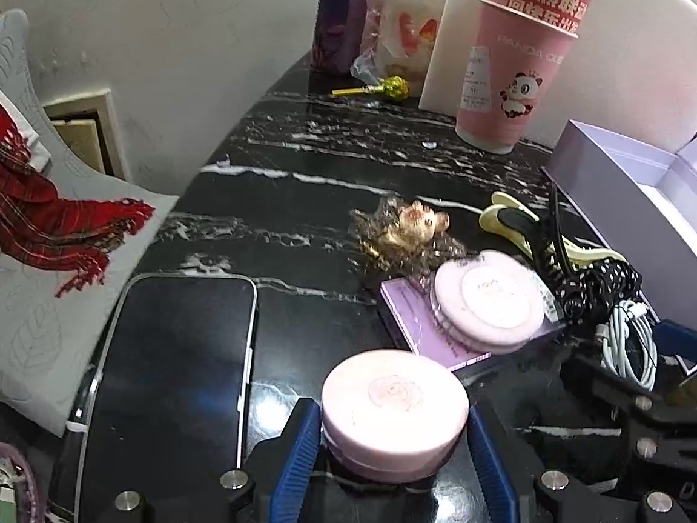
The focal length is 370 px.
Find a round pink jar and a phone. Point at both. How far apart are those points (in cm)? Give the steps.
Round pink jar: pixel (395, 411), depth ≈ 10.8 cm
Phone: pixel (180, 369), depth ≈ 13.4 cm
Offset across the image ≈ 8.8 cm
Depth offset = 13.4 - 10.8 = 2.6 cm
Straight-line distance = √(offset across the image² + depth offset²) = √(8.8² + 2.6²) = 9.2 cm
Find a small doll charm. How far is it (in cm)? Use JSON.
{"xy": [410, 229], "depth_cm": 16.4}
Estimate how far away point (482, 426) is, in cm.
10.2
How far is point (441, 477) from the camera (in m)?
0.137
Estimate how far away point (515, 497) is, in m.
0.073
